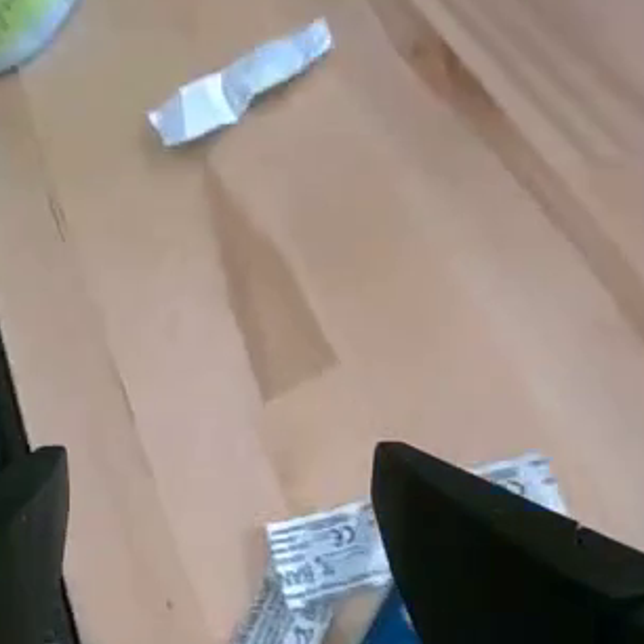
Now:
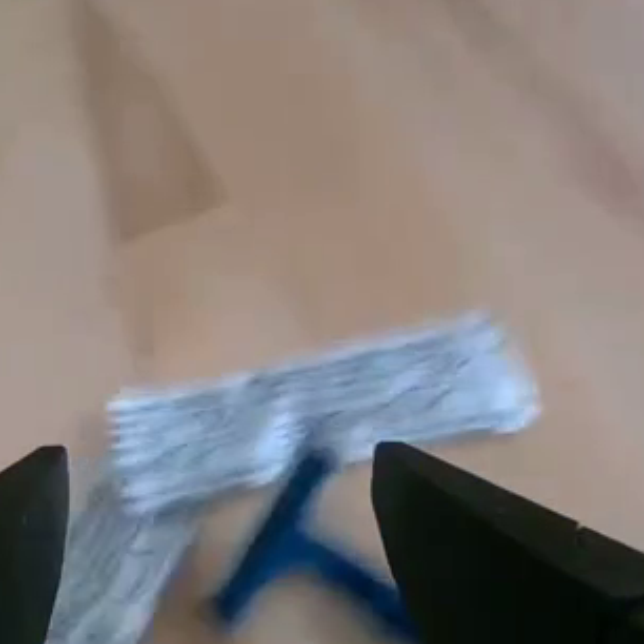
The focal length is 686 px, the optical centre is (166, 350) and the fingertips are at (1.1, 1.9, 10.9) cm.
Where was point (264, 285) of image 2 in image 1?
[372, 431]
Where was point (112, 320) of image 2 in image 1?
[265, 464]
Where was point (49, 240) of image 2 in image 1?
[213, 399]
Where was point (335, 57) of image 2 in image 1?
[419, 225]
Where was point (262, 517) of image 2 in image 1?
[378, 607]
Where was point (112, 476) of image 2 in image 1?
[277, 578]
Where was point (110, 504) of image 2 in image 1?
[277, 597]
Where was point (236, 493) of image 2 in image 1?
[363, 590]
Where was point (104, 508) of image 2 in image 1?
[272, 600]
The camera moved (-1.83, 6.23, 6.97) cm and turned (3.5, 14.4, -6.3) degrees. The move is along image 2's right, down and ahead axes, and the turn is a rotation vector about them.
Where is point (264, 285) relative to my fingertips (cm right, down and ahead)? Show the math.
Same point in image 1: (372, 431)
Lens distortion: small
With the camera's turn undone = (372, 431) rotated by (-3.5, -14.4, 6.3) degrees = (183, 482)
Disparity in y = 482 − 285 = 197 px
Pixels from centre = 482 − 350 = 132 px
Depth = (focal length × move down − pixels from centre × move ahead) / disparity = (686 × 6.23 − 132 × 6.97) / 197 = (4273.78 − 920.04) / 197 = 3353.74 / 197 = 17.0 cm
Right of the camera = (x − centre x) × depth / focal length = (264 − 166) × 17.0 / 686 = 2.4 cm
Down from the camera = (y − centre y) × depth / focal length = (285 − 350) × 17.0 / 686 = -1.6 cm
Offset = (right, down, depth) − fingertips = (2.4, -1.6, 17.0) − (1.1, 1.9, 10.9) = (1.3, -3.5, 6.1) cm
Would the fingertips close on that exact spot? no
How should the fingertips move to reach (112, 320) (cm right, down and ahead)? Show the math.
Same point in image 1: (265, 464)
Lens distortion: small
With the camera's turn undone = (265, 464) rotated by (-3.5, -14.4, 6.3) degrees = (76, 508)
Disparity in y = 508 − 320 = 188 px
Pixels from centre = 508 − 350 = 158 px
Depth = (focal length × move down − pixels from centre × move ahead) / disparity = (686 × 6.23 − 158 × 6.97) / 188 = (4273.78 − 1101.26) / 188 = 3172.52 / 188 = 16.9 cm
Right of the camera = (x − centre x) × depth / focal length = (112 − 166) × 16.9 / 686 = -1.3 cm
Down from the camera = (y − centre y) × depth / focal length = (320 − 350) × 16.9 / 686 = -0.7 cm
Offset = (right, down, depth) − fingertips = (-1.3, -0.7, 16.9) − (1.1, 1.9, 10.9) = (-2.4, -2.6, 6.0) cm
Would the fingertips close on that exact spot? no
